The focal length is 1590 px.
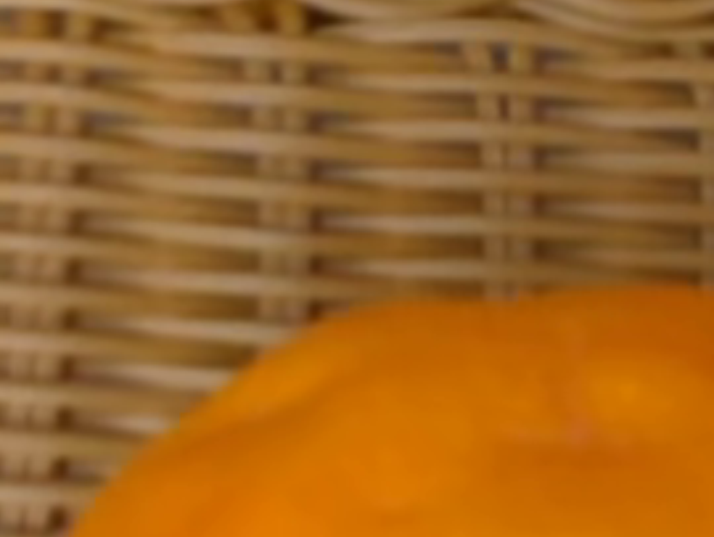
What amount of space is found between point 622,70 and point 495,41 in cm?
1.4

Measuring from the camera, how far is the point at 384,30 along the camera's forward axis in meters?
0.171

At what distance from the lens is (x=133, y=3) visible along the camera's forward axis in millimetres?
172

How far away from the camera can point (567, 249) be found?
6.72 inches

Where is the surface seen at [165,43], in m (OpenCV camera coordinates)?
(-0.020, -0.024, 0.172)

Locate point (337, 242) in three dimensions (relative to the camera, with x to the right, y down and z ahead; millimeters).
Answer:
(-2, -3, 172)

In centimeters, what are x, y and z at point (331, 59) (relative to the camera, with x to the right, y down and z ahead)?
(-0.3, -2.2, 17.2)

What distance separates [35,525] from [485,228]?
2.24 inches

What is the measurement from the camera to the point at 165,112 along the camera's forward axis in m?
0.173

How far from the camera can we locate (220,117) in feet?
0.568

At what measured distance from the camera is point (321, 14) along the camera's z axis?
0.173m

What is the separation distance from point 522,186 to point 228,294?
33 mm

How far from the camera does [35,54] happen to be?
17.3cm

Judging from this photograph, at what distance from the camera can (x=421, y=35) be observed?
0.560 ft

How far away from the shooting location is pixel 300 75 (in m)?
0.172
